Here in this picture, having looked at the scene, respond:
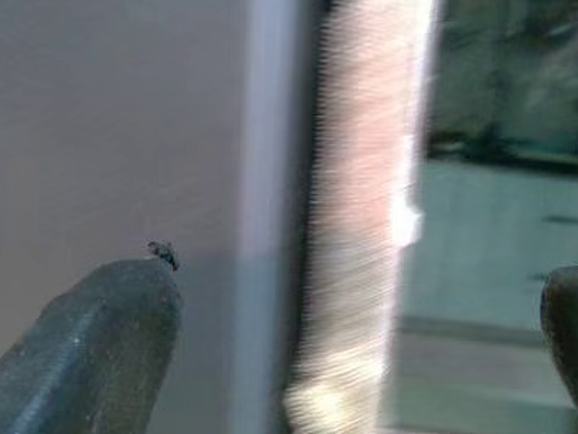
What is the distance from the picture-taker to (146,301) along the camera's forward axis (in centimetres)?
8.4

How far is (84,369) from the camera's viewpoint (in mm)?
67

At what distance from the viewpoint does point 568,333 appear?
8.8 cm

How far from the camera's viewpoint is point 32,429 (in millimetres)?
58

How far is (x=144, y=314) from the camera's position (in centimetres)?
8.3

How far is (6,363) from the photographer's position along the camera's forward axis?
0.216 feet

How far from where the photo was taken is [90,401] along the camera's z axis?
0.07 meters
